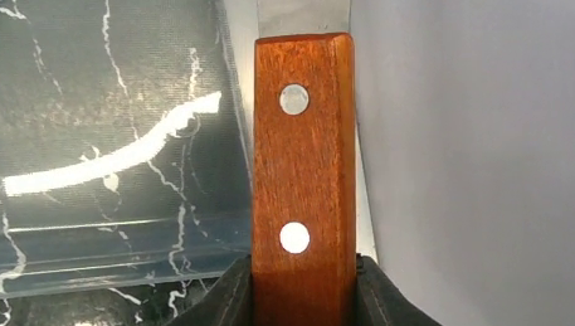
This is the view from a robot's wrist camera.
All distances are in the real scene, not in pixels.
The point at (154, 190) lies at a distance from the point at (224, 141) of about 3 cm.
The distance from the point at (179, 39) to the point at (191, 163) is 5 cm.
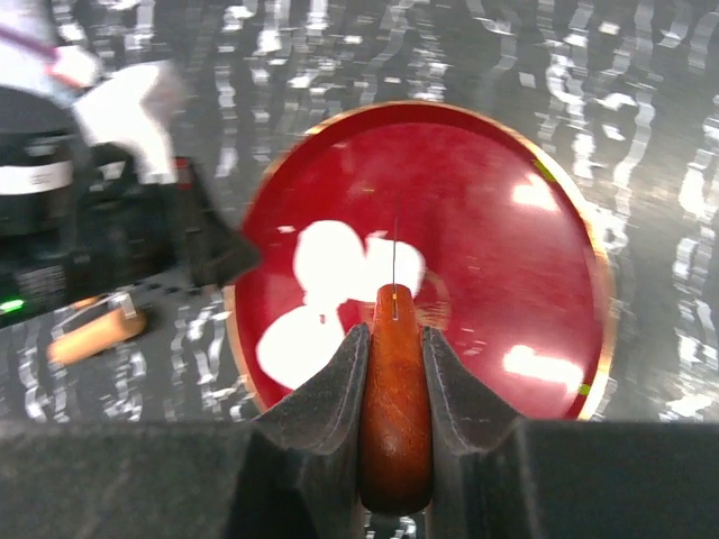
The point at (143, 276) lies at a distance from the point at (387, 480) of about 28 cm.
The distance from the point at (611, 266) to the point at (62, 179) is 32 cm.
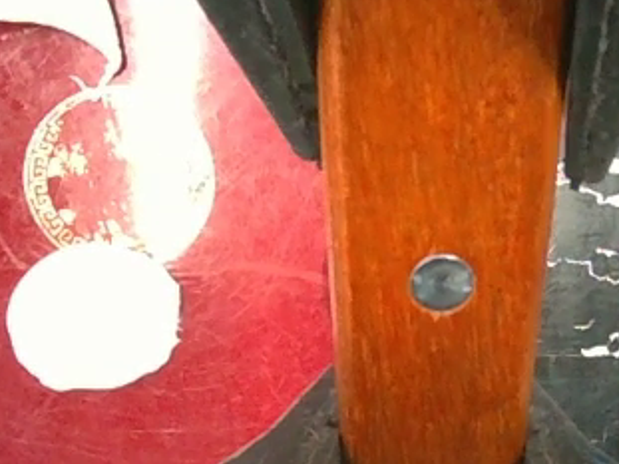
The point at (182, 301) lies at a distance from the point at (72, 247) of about 5 cm.
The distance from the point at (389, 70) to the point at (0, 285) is 30 cm.
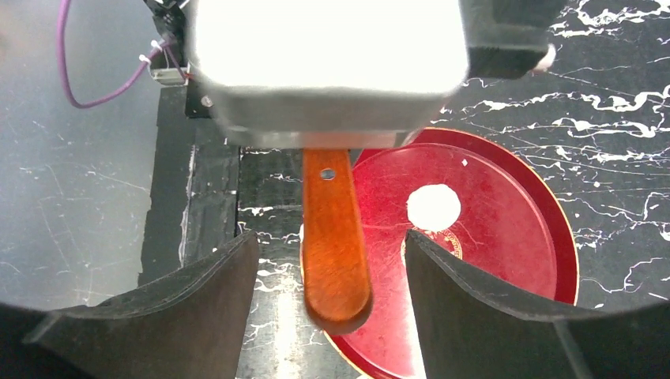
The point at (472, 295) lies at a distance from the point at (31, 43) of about 76 cm.
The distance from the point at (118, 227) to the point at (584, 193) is 59 cm.
